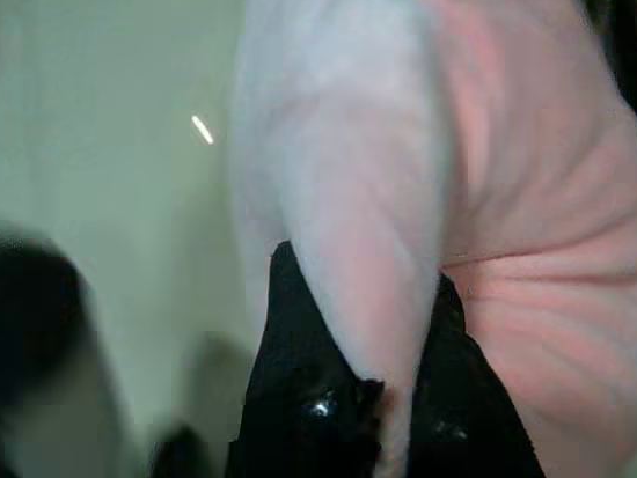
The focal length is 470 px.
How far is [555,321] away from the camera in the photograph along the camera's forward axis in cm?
10.3

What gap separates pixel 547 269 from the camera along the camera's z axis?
4.12 inches

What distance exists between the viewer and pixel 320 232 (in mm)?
63

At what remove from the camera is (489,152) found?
0.086m

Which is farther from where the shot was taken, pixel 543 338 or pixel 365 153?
pixel 543 338

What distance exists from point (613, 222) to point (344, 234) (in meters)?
0.075

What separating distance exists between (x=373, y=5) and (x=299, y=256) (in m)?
0.055

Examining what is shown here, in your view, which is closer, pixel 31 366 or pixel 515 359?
pixel 515 359

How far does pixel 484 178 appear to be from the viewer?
3.40 inches

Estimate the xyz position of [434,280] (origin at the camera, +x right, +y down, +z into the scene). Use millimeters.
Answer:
(16, 6, 64)

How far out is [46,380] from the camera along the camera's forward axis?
10.94 inches

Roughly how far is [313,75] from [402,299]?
0.047m

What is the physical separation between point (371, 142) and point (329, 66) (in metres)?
0.023

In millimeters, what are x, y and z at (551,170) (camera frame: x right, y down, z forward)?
(48, -14, 97)

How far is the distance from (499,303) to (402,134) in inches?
2.15

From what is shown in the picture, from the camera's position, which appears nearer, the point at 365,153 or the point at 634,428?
the point at 365,153

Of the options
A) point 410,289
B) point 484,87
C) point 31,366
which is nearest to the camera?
point 410,289

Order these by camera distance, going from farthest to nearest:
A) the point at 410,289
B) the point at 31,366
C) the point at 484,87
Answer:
the point at 31,366 → the point at 484,87 → the point at 410,289

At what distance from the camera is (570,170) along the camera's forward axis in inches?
3.88

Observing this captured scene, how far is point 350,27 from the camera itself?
0.089 meters

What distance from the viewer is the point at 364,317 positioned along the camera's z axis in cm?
5.8

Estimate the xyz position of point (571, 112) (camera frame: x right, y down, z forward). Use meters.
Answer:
(0.054, -0.027, 0.099)
